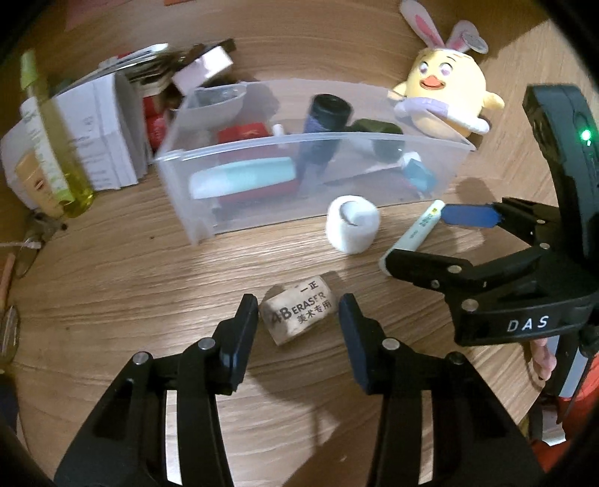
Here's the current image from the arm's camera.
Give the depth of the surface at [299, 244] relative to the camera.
It's about 16.7cm away.
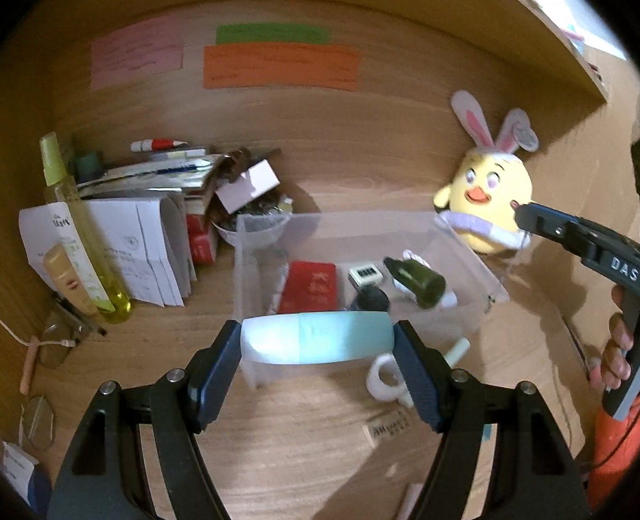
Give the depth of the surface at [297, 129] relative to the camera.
It's about 31.8cm away.
